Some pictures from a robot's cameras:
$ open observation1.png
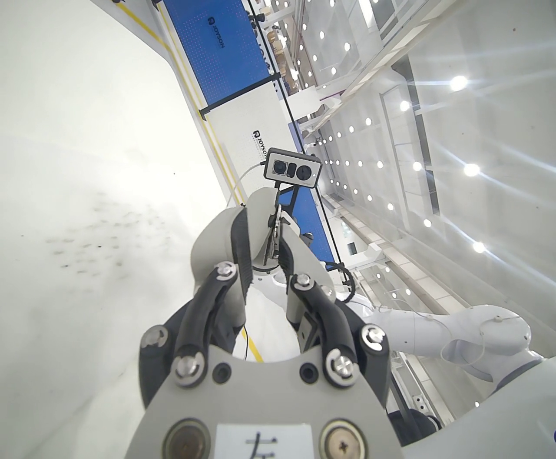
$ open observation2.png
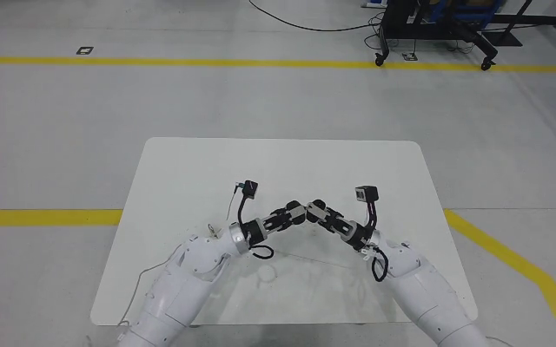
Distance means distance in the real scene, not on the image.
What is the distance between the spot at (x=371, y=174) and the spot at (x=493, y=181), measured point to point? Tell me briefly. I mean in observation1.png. Best guess: 2.8 m.
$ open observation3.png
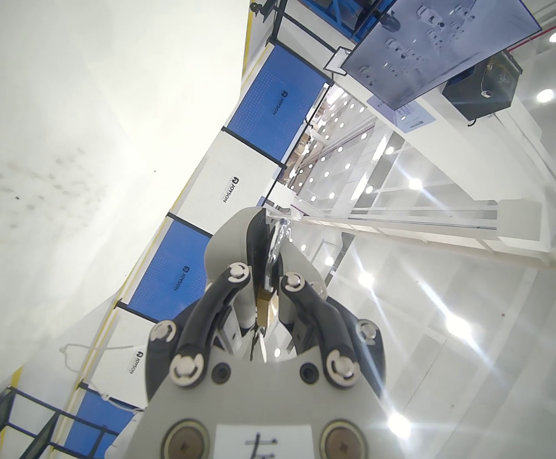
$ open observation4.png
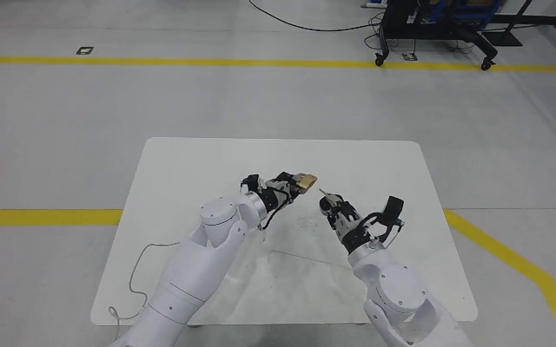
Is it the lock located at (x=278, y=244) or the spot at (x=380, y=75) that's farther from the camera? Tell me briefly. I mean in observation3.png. The spot at (x=380, y=75), it's more distant.
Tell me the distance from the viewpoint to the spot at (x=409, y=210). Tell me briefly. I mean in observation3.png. 4.1 m or so.
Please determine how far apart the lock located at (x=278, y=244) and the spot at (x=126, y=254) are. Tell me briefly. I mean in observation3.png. It's about 0.4 m.
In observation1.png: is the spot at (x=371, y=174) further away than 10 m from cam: no
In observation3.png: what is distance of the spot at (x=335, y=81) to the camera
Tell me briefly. Estimated at 3.0 m.
